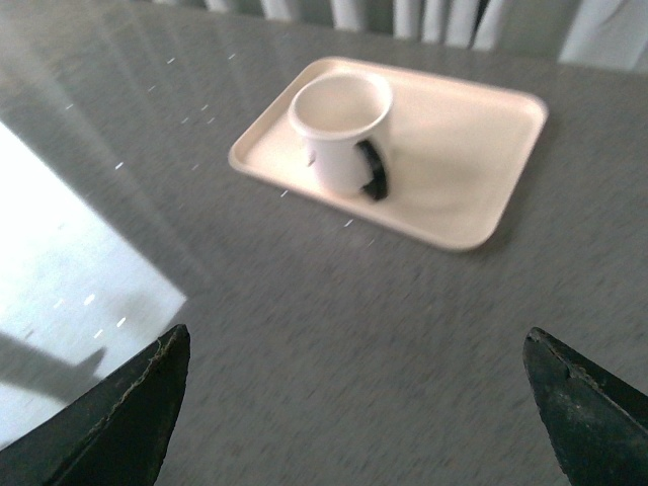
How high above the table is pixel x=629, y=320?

0.0 inches

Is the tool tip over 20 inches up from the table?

no

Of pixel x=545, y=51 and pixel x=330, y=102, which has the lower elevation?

pixel x=545, y=51

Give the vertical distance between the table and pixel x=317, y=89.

3.6 inches

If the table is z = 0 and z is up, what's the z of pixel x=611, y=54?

1.7 inches

